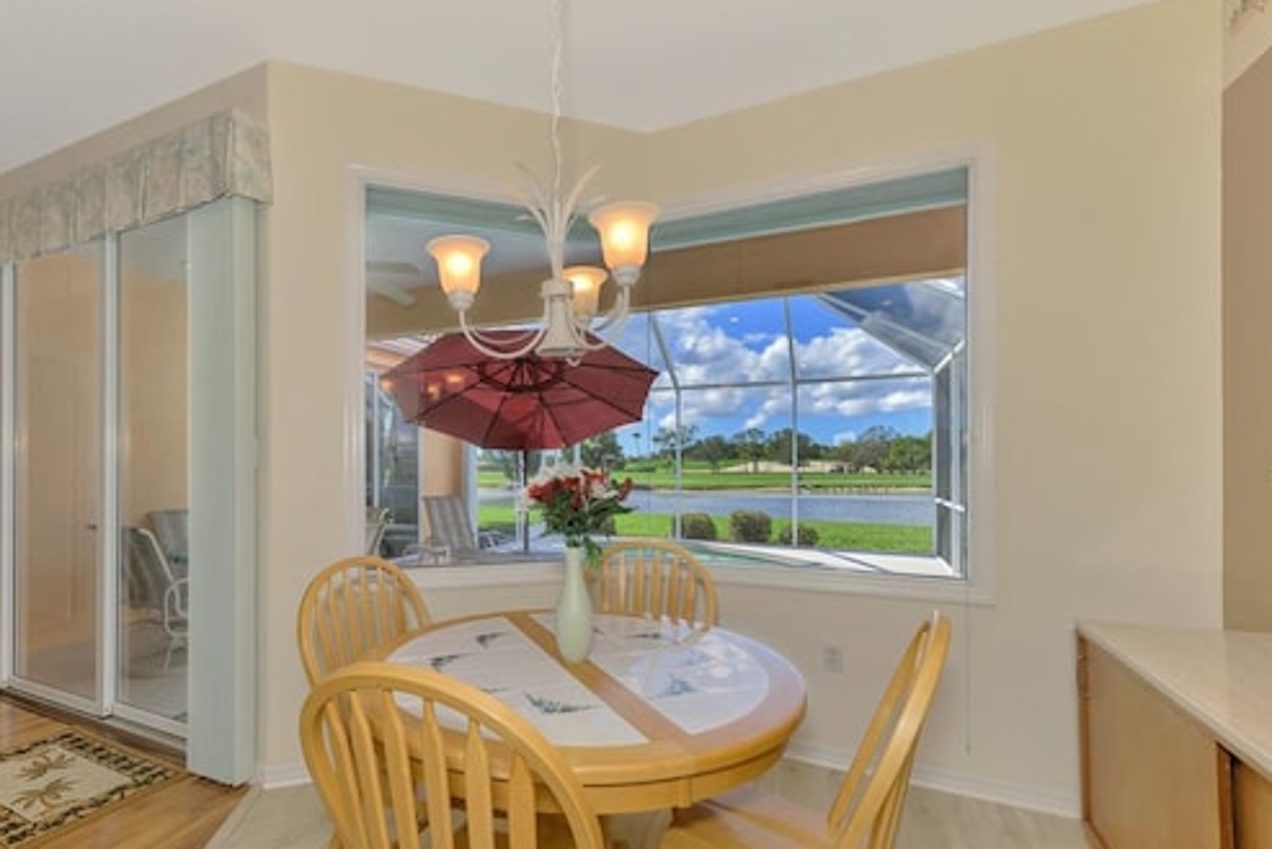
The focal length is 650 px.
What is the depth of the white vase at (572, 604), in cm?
169.1
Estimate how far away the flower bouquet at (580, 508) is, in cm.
172.5
